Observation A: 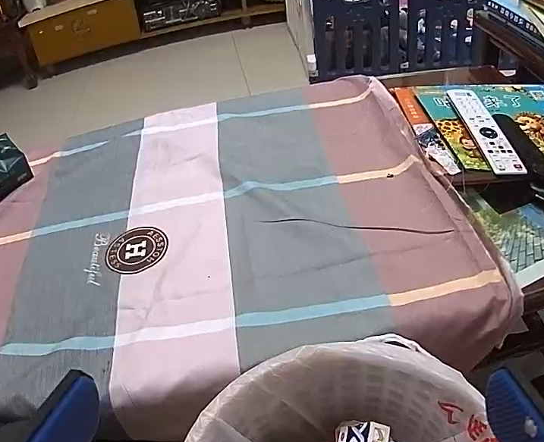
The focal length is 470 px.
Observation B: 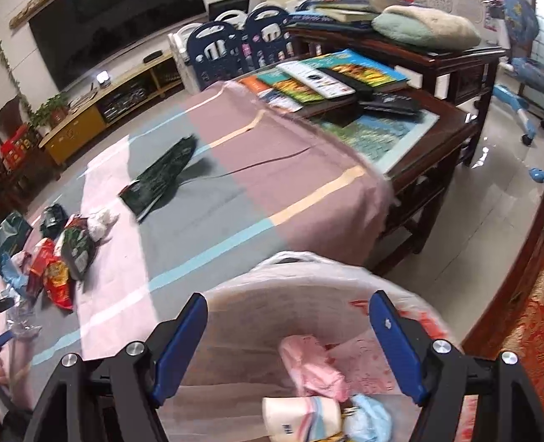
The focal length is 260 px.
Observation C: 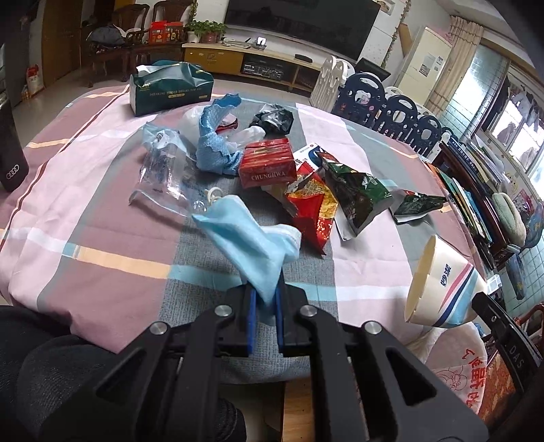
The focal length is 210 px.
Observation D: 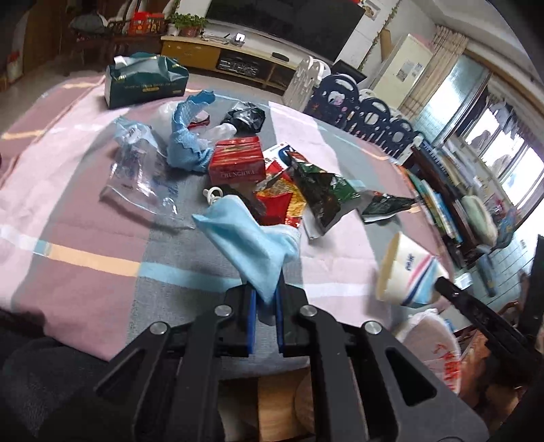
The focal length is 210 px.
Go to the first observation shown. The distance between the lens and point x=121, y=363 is 0.441 m.
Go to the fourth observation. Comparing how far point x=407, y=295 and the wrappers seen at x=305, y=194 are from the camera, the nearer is point x=407, y=295.
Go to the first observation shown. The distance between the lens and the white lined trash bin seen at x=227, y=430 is 0.387 m.
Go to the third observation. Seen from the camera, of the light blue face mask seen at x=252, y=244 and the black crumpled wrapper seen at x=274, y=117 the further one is the black crumpled wrapper.
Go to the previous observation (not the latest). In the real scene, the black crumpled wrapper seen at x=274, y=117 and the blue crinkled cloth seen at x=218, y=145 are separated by 0.147 m, point to point.
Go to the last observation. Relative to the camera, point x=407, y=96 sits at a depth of 1.969 m.
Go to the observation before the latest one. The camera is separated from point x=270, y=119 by 0.310 m.
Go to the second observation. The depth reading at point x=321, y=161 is 0.319 m.
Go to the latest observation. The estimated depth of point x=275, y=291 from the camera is 0.096 m.
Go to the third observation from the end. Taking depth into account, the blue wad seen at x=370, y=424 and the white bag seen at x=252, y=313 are 0.191 m apart.
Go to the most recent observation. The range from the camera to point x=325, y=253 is 0.237 m.
